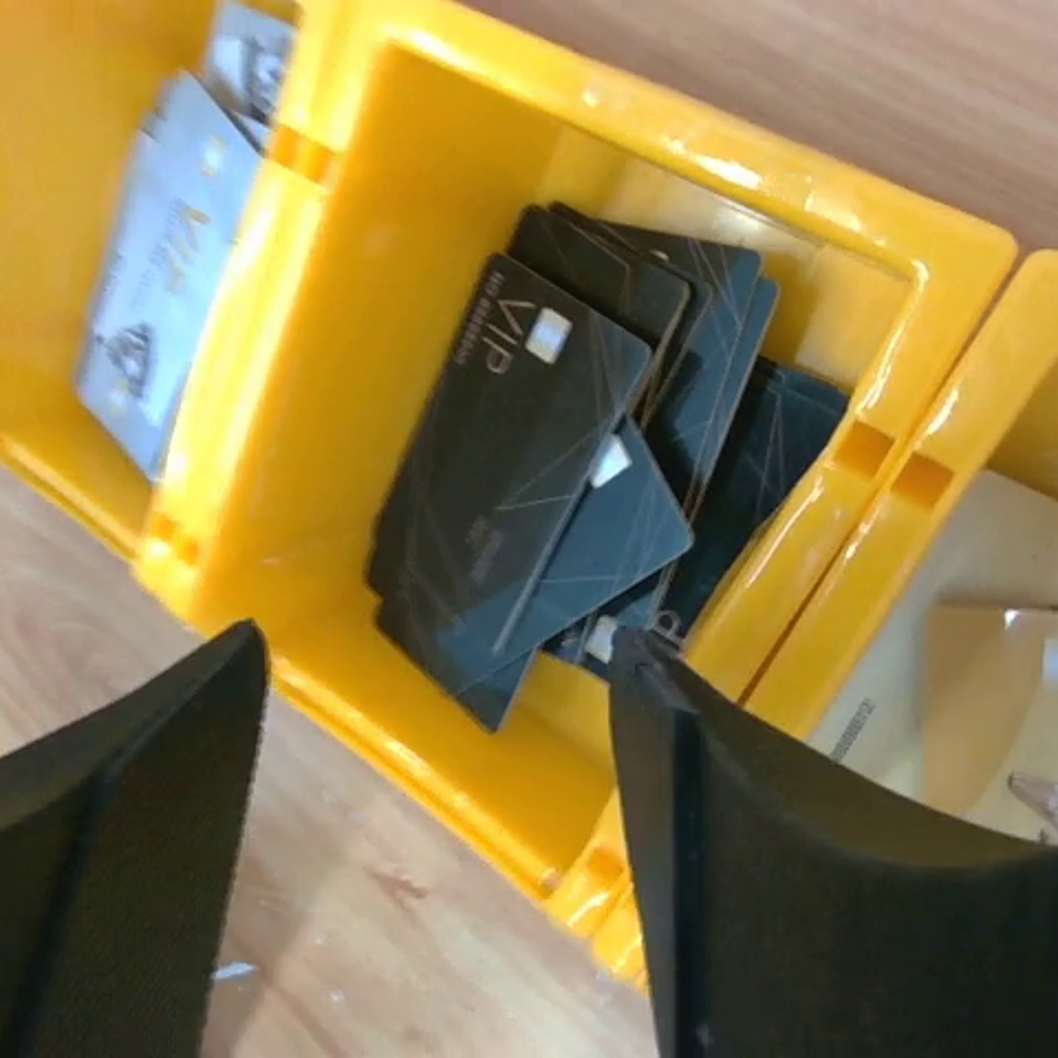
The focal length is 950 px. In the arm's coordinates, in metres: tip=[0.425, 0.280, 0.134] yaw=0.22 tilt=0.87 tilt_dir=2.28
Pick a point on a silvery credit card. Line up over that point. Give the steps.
Silvery credit card: pixel (195, 159)
Where the gripper would land: (616, 572)
Offset right in the image ≈ -0.121 m
Offset up in the image ≈ 0.104 m
Image right, in the arm's axes = (cos(yaw), sin(yaw)) = (cos(0.22), sin(0.22)) = (0.976, 0.218)
Image up, in the arm's axes = (-sin(yaw), cos(yaw)) = (-0.218, 0.976)
Move = offset right × image right + offset up × image up = -0.121 × (0.976, 0.218) + 0.104 × (-0.218, 0.976) = (-0.141, 0.075) m
Goal = tip + move = (0.425, 0.280) + (-0.141, 0.075) = (0.284, 0.355) m
Length of the move = √((-0.141)² + 0.075²) = 0.160 m
Lined up already (within 0.02 m)? 0.160 ≥ 0.02, so no
